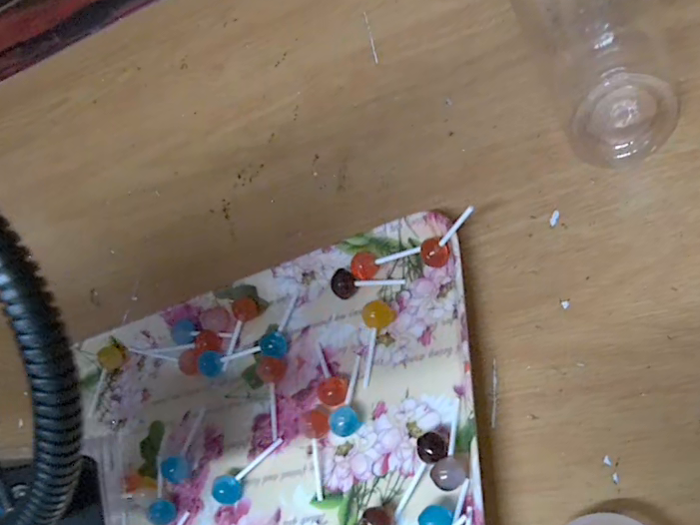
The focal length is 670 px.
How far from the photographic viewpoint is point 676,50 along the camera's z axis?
326 millimetres

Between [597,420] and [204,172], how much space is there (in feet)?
1.079

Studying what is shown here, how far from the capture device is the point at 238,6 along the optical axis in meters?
0.569

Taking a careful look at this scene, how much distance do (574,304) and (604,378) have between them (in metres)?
0.037

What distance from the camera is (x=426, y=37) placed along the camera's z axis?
1.417 ft

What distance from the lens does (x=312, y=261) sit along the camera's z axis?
378mm

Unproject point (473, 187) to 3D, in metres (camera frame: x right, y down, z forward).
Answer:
(0.067, -0.035, 0.357)

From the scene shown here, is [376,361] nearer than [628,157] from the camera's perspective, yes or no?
No

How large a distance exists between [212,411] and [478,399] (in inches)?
6.31

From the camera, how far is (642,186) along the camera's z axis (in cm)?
30.2

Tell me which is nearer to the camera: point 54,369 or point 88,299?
point 54,369

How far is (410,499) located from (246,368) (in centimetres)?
13.2

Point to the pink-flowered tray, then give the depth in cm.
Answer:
(460, 427), 29.2 cm

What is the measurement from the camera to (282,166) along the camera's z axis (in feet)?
1.482

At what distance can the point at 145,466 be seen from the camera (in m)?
0.390

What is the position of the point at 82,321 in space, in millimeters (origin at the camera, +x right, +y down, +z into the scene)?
(-181, 42, 494)

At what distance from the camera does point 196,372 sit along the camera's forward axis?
0.402m

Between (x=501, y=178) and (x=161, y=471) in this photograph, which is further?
(x=161, y=471)
